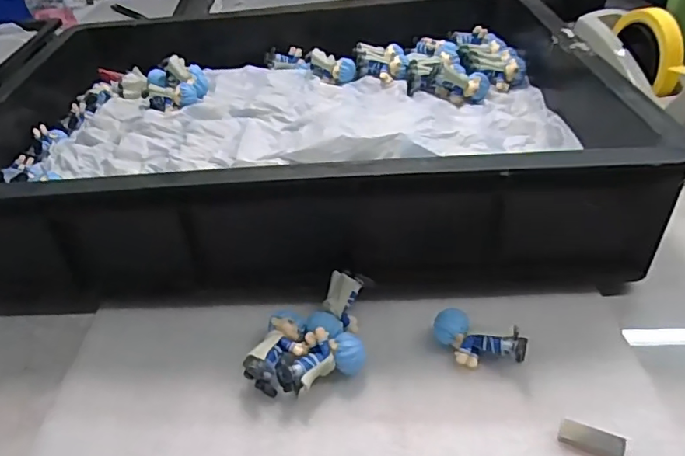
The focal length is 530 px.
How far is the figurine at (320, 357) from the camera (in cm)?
37.4
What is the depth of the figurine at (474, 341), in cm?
37.6
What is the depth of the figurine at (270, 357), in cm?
38.3
